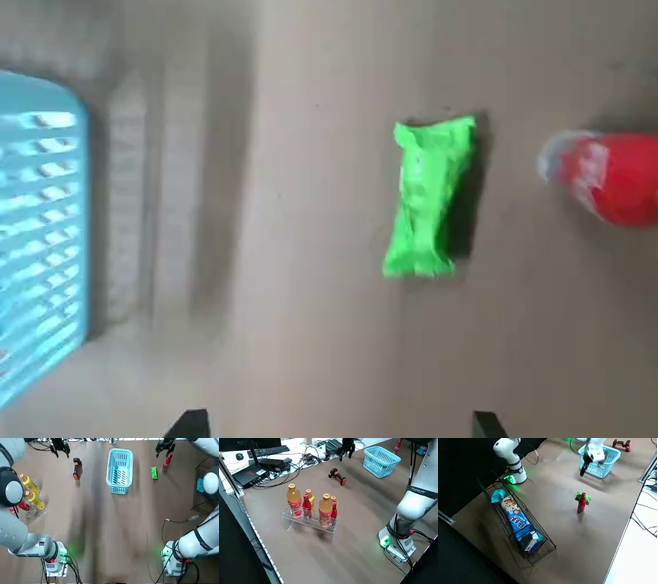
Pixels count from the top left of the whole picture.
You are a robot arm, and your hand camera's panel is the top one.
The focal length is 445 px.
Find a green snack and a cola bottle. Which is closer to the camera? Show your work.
Green snack: pixel (428, 197), depth: about 32.4 cm
Cola bottle: pixel (642, 195), depth: about 22.1 cm
Depths: 22.1 < 32.4
Closer to the camera: cola bottle
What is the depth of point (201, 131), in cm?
34.8
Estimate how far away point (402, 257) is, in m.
0.35
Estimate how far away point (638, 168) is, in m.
0.23
